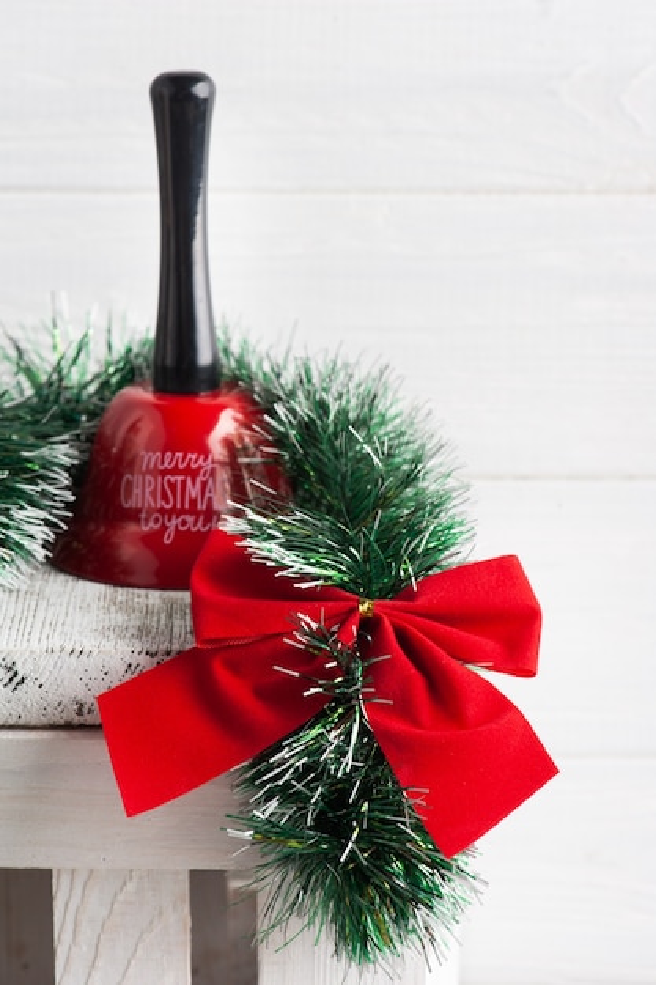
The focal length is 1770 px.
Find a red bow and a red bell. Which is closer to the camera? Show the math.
Red bow: at (401, 710), depth ≈ 56.9 cm
Red bell: at (181, 408), depth ≈ 66.7 cm
Depths: 56.9 < 66.7
Answer: red bow
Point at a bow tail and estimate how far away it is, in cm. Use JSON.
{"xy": [455, 746], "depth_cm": 55.9}
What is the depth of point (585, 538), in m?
0.836
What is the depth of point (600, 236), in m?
0.810
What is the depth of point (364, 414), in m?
0.686
